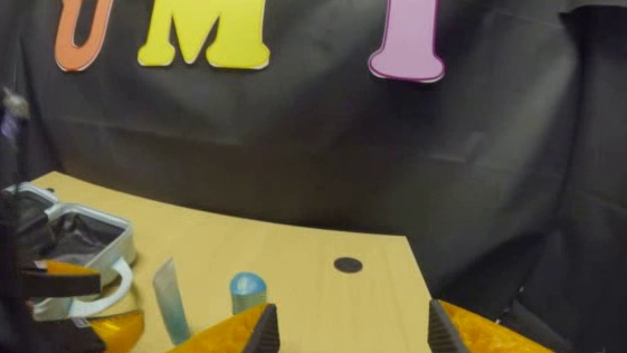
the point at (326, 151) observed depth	0.708 m
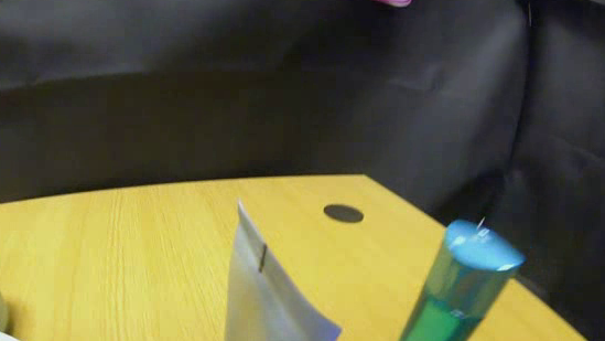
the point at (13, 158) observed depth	0.365 m
